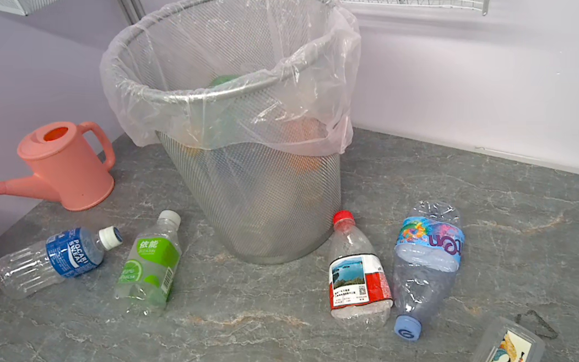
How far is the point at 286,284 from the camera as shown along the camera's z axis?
20.99 inches

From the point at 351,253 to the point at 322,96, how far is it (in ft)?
0.70

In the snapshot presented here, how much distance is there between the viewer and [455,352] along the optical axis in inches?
16.33

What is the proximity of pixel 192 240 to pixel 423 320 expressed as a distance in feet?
1.27

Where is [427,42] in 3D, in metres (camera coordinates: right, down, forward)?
(0.233, -0.213, 0.627)

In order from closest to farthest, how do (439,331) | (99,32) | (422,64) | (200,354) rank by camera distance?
(439,331) < (200,354) < (422,64) < (99,32)

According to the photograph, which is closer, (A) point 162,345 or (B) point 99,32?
(A) point 162,345

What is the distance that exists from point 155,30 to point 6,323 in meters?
0.45

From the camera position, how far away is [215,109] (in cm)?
34.7

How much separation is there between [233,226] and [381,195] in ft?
0.86

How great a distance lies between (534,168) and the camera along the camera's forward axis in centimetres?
60.7

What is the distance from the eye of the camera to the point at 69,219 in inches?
28.52

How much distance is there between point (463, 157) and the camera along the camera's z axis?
2.162ft

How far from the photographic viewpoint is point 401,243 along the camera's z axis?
1.625 feet

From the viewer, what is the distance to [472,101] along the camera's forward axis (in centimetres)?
63.6

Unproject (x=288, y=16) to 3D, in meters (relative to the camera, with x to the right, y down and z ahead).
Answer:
(0.004, -0.190, 0.501)

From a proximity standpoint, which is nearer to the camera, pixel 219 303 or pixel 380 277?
pixel 380 277

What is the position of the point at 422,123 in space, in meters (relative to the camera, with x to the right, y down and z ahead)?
(0.261, -0.102, 0.710)

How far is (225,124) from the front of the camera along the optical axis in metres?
0.36

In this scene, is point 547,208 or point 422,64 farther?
point 422,64

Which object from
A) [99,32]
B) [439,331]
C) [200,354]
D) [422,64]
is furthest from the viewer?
[99,32]

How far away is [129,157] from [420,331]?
67.3 cm

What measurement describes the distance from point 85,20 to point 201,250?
0.52 meters
